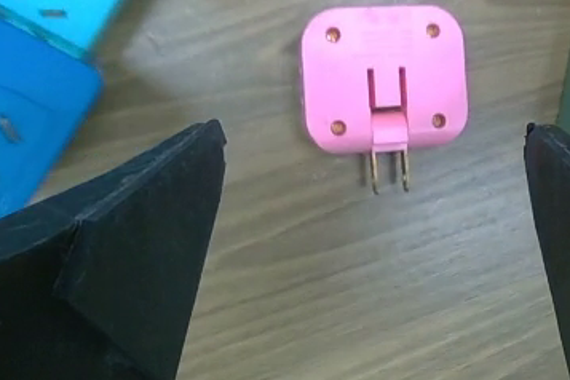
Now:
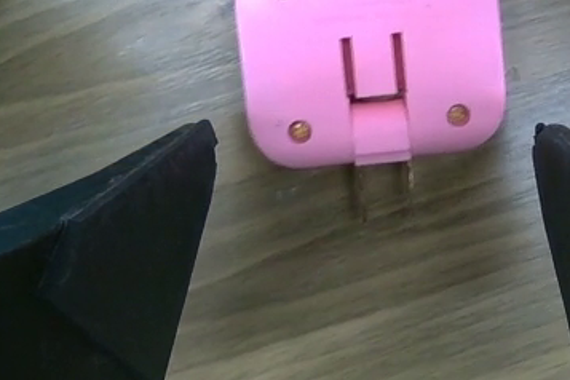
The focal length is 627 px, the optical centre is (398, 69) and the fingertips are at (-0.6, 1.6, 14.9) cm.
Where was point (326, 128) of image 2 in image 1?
[355, 126]
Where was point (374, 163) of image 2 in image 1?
[384, 151]
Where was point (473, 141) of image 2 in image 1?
[446, 138]
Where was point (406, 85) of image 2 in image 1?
[406, 101]
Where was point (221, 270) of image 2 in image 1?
[271, 230]
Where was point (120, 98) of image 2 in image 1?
[208, 106]
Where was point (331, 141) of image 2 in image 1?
[358, 135]
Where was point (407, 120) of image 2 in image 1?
[407, 123]
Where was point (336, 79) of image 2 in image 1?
[363, 95]
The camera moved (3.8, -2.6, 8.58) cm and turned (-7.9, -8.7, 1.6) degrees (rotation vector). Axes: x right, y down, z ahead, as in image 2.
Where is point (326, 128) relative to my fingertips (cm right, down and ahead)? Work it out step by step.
Same point in image 1: (355, 126)
Lens distortion: small
With the camera's turn undone = (355, 126) rotated by (7.9, 8.7, -1.6) degrees = (451, 39)
Shift in x = 451 - 326 = 125 px
Pixels from centre = 451 - 398 = 53 px
Depth = (focal length × move right - pixels from centre × move ahead) / shift = (627 × 3.8 - 53 × 8.58) / 125 = (2382.6 - 454.74) / 125 = 1927.86 / 125 = 15.4 cm
Right of the camera = (x - centre x) × depth / focal length = (326 - 398) × 15.4 / 627 = -1.8 cm
Down from the camera = (y - centre y) × depth / focal length = (128 - 69) × 15.4 / 627 = 1.4 cm
From the fingertips = (right, down, depth) - fingertips = (-1.8, 1.4, 15.4) - (-0.6, 1.6, 14.9) = (-1.2, -0.2, 0.5) cm
Is that point where the fingertips would close? yes
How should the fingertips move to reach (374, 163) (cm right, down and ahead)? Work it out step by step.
Same point in image 1: (384, 151)
Lens distortion: small
With the camera's turn undone = (384, 151) rotated by (7.9, 8.7, -1.6) degrees = (481, 63)
Shift in x = 481 - 374 = 107 px
Pixels from centre = 481 - 398 = 83 px
Depth = (focal length × move right - pixels from centre × move ahead) / shift = (627 × 3.8 - 83 × 8.58) / 107 = (2382.6 - 712.14) / 107 = 1670.46 / 107 = 15.6 cm
Right of the camera = (x - centre x) × depth / focal length = (374 - 398) × 15.6 / 627 = -0.6 cm
Down from the camera = (y - centre y) × depth / focal length = (163 - 69) × 15.6 / 627 = 2.3 cm
From the fingertips = (right, down, depth) - fingertips = (-0.6, 2.3, 15.6) - (-0.6, 1.6, 14.9) = (0.0, 0.7, 0.7) cm
Is that point where the fingertips would close? yes
